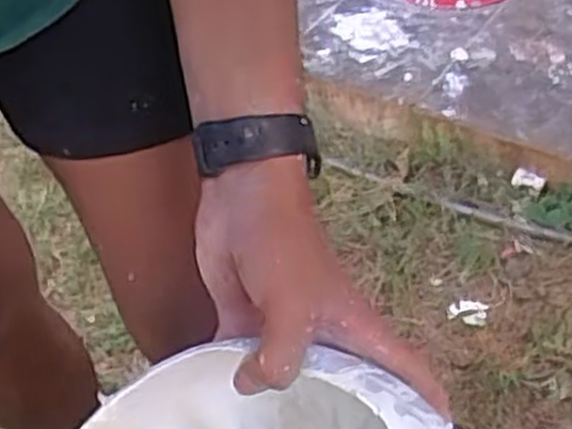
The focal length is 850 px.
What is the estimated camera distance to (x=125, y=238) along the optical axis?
574mm

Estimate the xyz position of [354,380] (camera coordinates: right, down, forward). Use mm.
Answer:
(32, 77, 388)

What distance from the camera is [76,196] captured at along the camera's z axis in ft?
1.923

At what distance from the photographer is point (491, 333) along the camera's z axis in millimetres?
1178

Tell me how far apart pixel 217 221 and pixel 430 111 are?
3.528ft

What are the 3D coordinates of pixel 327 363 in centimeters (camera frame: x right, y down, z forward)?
(2.0, 7.0, 39.5)

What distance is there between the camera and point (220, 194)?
1.398 ft

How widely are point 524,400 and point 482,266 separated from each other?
24.2cm

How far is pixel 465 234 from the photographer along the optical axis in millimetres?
1306

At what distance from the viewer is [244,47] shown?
1.409 ft

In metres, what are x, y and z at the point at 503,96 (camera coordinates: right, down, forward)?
(0.377, -0.203, 1.448)

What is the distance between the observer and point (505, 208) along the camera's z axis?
1.343 meters

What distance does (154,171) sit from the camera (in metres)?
0.560

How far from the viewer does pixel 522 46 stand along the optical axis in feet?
5.132
